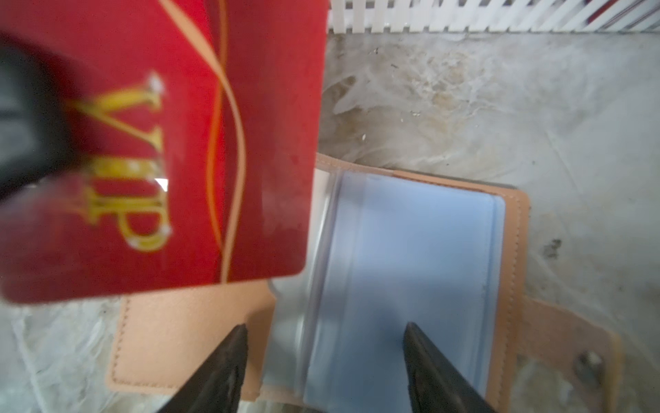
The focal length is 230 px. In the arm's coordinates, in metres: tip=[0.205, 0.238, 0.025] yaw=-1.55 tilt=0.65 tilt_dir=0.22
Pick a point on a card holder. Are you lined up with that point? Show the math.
Card holder: at (411, 267)
Spot straight below the gripper: (328, 334)
Gap right in the picture: about 0.036 m
Gap up in the picture: about 0.027 m
Picture right, in the arm's axes = (cos(yaw), sin(yaw)) = (cos(-1.55), sin(-1.55)) = (0.021, -1.000)
Picture up, in the arm's axes = (-sin(yaw), cos(yaw)) = (1.000, 0.021)
Move = gap right * picture right + gap up * picture up = 0.036 * (0.021, -1.000) + 0.027 * (1.000, 0.021) = (0.028, -0.035) m
Target = tip + move = (0.205, 0.238) + (0.028, -0.035) = (0.233, 0.203) m
Length of the move = sqrt(0.028^2 + (-0.035)^2) = 0.045 m
Lined up (within 0.02 m)? 0.045 >= 0.02, so no
